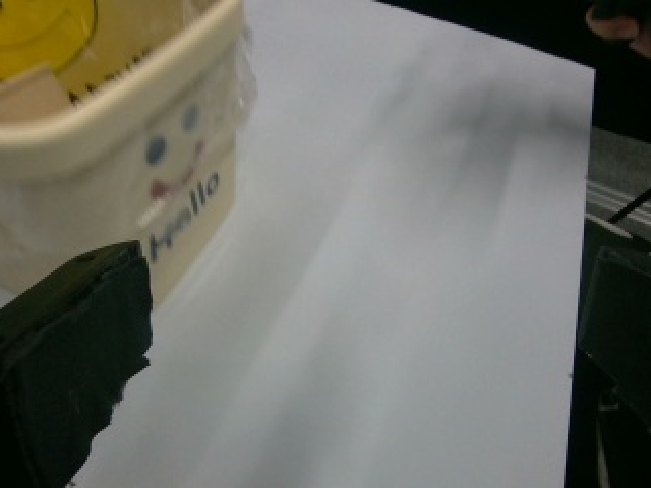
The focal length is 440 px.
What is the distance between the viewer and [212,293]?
0.28 meters

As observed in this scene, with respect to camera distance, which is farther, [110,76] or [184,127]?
[110,76]

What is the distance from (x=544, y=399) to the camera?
0.26 meters

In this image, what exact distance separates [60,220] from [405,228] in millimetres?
229

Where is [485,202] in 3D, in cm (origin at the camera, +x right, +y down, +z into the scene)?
(12.9, -3.4, 35.7)

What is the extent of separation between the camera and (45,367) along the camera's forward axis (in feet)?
0.20

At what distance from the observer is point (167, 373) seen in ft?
0.81

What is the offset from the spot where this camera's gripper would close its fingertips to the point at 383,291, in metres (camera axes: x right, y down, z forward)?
(0.029, 0.024, 0.181)

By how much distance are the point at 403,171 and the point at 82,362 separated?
0.33 meters

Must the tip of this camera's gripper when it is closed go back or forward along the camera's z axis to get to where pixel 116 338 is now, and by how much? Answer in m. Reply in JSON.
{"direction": "back", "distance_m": 0.036}

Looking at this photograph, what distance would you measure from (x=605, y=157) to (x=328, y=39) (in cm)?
123.3

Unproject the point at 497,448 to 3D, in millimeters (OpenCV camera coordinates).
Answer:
(94, 112, 241)

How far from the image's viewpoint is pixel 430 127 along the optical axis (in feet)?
1.34

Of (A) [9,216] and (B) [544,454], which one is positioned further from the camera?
(B) [544,454]

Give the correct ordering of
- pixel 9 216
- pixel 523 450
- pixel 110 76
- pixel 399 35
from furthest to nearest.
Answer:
pixel 399 35 > pixel 110 76 > pixel 523 450 > pixel 9 216

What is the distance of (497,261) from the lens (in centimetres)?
32.1

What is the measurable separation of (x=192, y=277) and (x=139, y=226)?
81 millimetres

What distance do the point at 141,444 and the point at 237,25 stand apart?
21.6 cm

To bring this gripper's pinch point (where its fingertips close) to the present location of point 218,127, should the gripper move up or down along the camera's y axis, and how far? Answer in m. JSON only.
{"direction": "up", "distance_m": 0.073}

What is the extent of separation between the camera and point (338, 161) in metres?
0.37

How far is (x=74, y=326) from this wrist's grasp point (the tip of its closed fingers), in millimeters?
67

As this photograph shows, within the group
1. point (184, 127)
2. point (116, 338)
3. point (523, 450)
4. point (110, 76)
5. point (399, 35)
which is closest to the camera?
point (116, 338)

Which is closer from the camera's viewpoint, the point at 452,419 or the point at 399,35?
the point at 452,419

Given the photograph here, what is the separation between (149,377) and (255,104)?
0.26 meters

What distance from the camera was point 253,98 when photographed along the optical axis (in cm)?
38.7

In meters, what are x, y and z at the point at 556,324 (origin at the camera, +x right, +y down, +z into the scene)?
(0.154, 0.054, 0.294)

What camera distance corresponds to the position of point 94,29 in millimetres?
268
